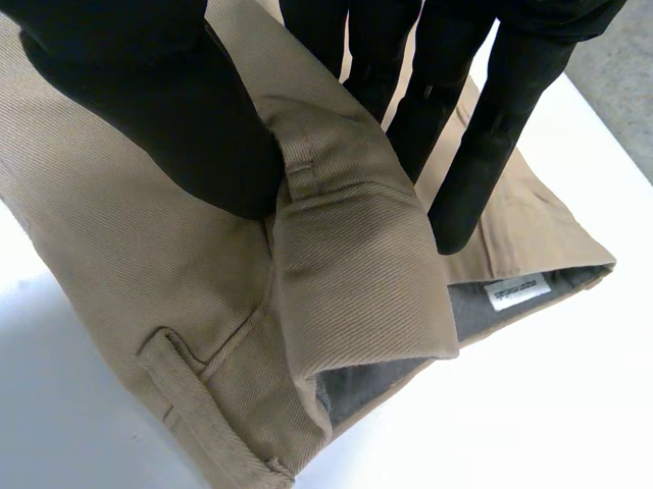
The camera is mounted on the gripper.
Question: Depth to the point at x=564, y=93, please. I need it in inches. Format: JSON
Answer: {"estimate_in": 22.0}

Question: Depth to the point at x=615, y=155, please. I need it in inches. Format: JSON
Answer: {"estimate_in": 21.6}

Question: Depth to the point at x=604, y=334, please. I need it in inches. Format: JSON
Answer: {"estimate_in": 11.9}

